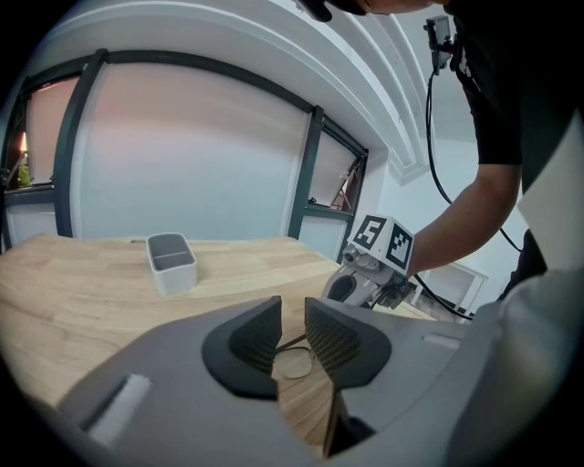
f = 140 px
The spot at pixel [369, 215] is how far from the spot at pixel [165, 225]?
A. 1039 mm B. 2187 mm C. 494 mm D. 235 mm
A
What's the range from the camera to the spot at pixel [288, 358]?
A. 71 mm B. 108 mm C. 162 mm D. 47 mm
C
Which is further into the scene, the spot at pixel [325, 123] or the spot at pixel [199, 154]?
A. the spot at pixel [325, 123] B. the spot at pixel [199, 154]
A
Tell me the distance from the camera to the spot at pixel [346, 238].
A. 350 mm B. 1789 mm C. 603 mm D. 1039 mm
B
In the actual world, the spot at pixel [325, 123] is how far from the spot at pixel [346, 238]?
A. 1389 mm B. 937 mm
A
Distance of the spot at pixel [260, 280] from the lens?
A. 211 mm B. 348 mm
B
Depth of the spot at pixel [165, 225] from the viewer?
A. 993 mm B. 693 mm
B
